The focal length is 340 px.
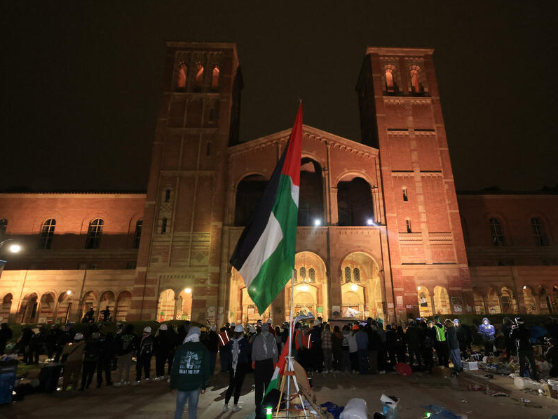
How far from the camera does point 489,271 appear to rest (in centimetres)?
2740

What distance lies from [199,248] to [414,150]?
19060 mm

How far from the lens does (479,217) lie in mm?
31994

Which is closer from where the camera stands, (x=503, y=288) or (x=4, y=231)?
(x=503, y=288)

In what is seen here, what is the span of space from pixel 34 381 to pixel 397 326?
41.1 feet

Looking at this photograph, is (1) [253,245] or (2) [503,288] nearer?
(1) [253,245]

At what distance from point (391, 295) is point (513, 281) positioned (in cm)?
1216

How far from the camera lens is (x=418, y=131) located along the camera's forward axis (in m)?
28.7

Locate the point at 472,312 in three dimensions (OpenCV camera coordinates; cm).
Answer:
(1373, 729, 2331)

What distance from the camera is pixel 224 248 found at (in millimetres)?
25174

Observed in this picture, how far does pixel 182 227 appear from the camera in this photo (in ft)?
86.7

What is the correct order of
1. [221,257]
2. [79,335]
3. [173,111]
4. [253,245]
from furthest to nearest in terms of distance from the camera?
[173,111]
[221,257]
[79,335]
[253,245]

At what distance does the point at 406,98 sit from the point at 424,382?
25552mm

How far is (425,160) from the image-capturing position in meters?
27.8

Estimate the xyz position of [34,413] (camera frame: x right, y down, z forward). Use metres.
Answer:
(-5.65, 4.73, 8.39)

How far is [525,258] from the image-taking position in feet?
100

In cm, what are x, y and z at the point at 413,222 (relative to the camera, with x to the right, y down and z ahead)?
(1056, 103, 2607)

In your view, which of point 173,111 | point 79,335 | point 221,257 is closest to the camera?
point 79,335

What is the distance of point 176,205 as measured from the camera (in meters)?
27.0

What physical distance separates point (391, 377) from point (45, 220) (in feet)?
111

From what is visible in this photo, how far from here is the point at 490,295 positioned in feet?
92.1

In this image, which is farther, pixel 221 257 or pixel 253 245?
pixel 221 257

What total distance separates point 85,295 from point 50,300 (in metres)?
3.58
